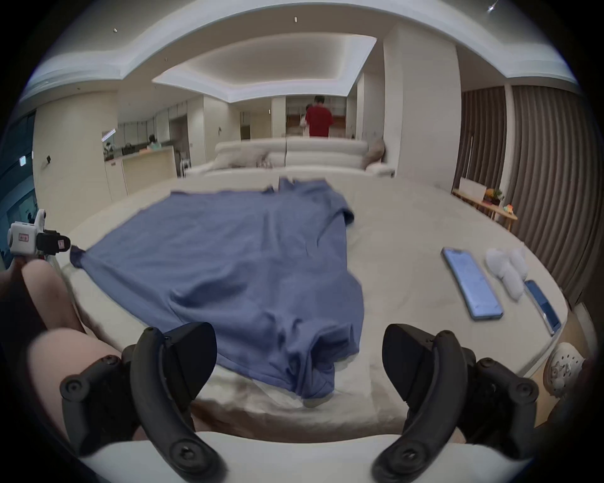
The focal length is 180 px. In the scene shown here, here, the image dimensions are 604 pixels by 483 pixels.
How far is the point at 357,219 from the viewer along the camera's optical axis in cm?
38.2

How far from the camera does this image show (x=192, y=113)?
349.4cm

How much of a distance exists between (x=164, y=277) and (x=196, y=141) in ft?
17.810

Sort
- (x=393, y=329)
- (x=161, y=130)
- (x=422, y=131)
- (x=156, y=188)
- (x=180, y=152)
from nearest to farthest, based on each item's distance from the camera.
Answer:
(x=393, y=329)
(x=156, y=188)
(x=422, y=131)
(x=161, y=130)
(x=180, y=152)

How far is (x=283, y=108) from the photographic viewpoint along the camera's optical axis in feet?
15.184

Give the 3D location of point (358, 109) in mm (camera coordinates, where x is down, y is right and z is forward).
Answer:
(-2937, 1260, 3146)

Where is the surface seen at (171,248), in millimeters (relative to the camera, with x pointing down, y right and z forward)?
(12, -241, 273)

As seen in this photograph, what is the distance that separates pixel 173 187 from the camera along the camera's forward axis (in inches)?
31.25

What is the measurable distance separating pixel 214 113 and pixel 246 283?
19.479 ft

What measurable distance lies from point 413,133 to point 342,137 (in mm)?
4315

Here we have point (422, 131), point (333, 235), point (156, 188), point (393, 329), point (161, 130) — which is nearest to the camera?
point (393, 329)

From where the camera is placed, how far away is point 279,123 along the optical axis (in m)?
4.903

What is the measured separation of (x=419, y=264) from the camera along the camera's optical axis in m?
0.250

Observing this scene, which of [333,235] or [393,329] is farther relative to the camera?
[333,235]

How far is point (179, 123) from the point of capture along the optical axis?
3.942m

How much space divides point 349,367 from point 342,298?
7.4 centimetres

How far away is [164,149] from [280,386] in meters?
4.978

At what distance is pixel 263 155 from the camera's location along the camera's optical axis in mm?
2278

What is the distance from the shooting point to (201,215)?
1.288 ft

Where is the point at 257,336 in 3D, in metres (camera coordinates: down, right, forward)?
(0.078, -0.037, 0.132)

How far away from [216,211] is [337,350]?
411 millimetres

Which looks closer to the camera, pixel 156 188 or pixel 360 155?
pixel 156 188

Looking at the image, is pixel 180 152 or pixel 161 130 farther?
pixel 180 152
